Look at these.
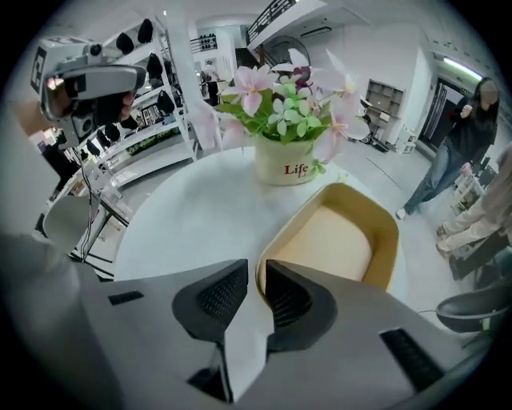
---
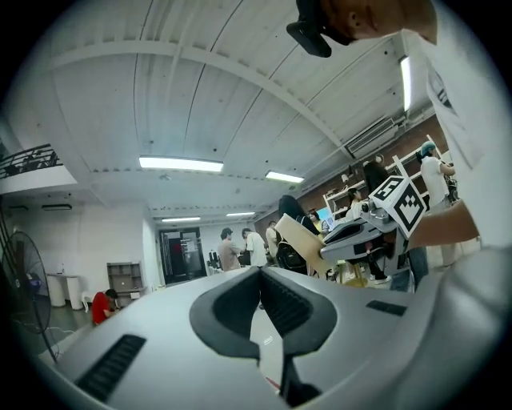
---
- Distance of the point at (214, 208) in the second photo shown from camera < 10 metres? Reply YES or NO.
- YES
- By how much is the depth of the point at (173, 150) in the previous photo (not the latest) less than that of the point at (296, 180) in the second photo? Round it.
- 1.5 metres
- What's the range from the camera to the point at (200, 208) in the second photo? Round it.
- 4.3 metres
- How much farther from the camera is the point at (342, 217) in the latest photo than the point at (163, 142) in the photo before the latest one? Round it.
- 1.2 metres
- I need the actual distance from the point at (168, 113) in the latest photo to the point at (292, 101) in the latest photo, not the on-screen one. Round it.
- 1.6 metres
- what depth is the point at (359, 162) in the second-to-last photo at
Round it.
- 1.4 metres
